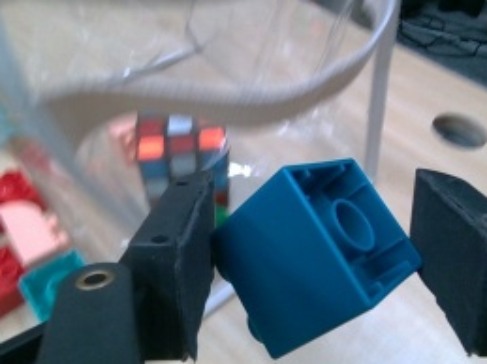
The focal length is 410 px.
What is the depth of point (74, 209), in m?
0.281
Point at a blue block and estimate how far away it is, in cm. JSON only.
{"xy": [314, 250], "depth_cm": 6.9}
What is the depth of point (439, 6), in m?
2.005
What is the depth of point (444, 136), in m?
0.369
